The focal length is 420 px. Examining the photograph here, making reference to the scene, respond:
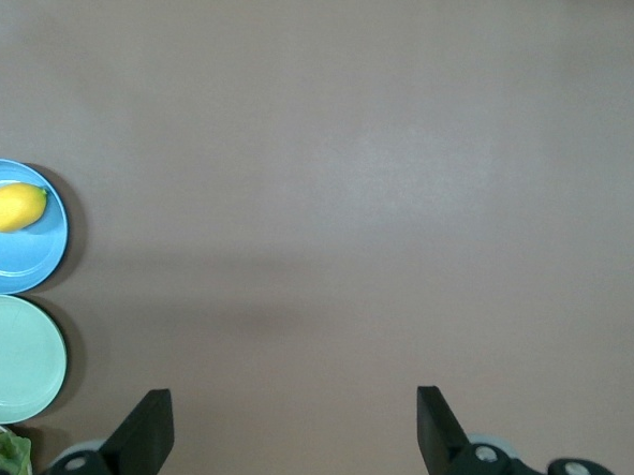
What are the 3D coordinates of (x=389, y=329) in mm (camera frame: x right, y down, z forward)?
(111, 140, 628)

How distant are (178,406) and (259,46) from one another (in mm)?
559

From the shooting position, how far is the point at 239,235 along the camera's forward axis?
2.048 ft

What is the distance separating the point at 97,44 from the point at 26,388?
530mm

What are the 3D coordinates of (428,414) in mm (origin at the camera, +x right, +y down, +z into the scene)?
(36, 56, 131)

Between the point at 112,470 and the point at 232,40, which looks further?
the point at 232,40

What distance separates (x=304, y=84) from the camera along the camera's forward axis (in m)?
0.61

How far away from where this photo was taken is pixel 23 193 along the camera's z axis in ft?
1.91

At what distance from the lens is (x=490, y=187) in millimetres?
611

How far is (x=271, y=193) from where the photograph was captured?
2.031 ft

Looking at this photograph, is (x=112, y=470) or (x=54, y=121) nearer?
(x=112, y=470)

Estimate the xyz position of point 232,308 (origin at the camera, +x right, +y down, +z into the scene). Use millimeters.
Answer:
(-128, 108, 631)

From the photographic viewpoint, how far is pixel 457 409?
2.078 ft

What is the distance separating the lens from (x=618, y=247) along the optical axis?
2.006 ft

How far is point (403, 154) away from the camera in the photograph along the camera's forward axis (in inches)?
24.04

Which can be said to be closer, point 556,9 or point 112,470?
point 112,470

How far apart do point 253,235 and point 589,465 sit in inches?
21.84

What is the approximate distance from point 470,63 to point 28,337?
0.78 m

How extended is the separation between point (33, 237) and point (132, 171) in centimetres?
17.7

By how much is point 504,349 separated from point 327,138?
0.42 meters

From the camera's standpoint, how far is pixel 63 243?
2.002 feet
